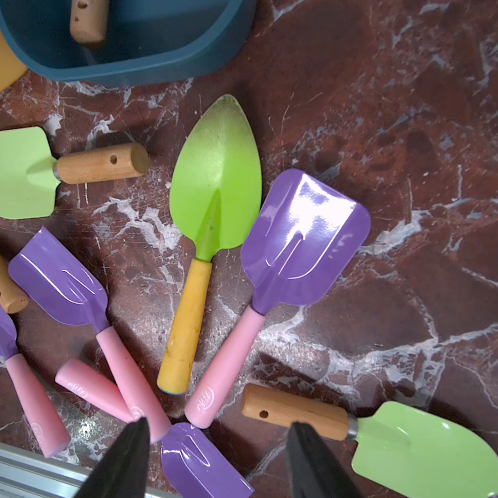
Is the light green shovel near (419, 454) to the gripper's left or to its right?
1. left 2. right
2.
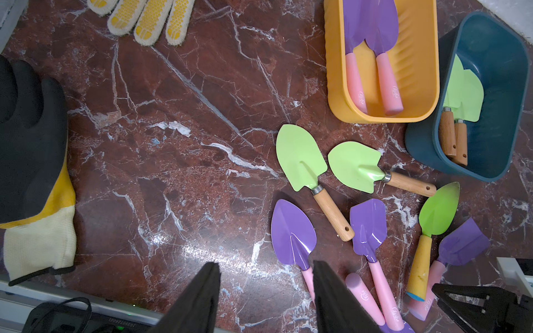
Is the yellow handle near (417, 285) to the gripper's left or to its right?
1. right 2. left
1.
